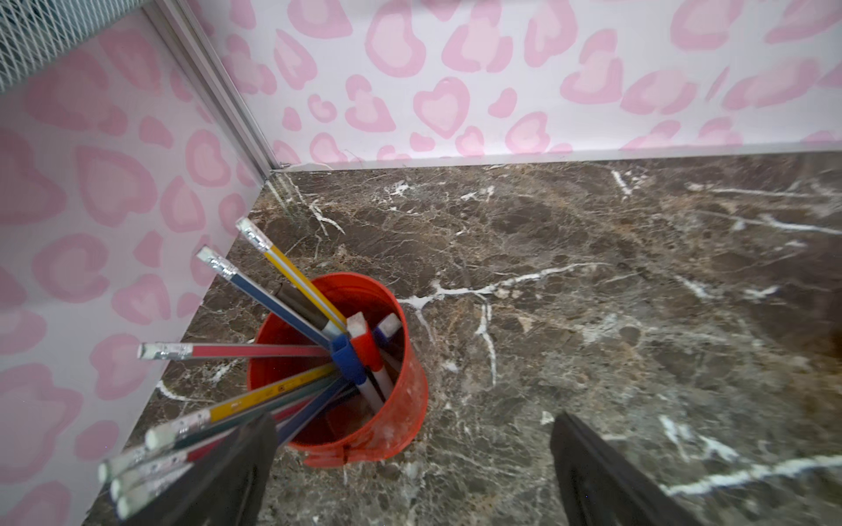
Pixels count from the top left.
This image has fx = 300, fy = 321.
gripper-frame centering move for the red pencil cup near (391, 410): Left by 0.010 m, then down by 0.044 m.
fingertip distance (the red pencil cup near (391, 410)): 0.061 m.
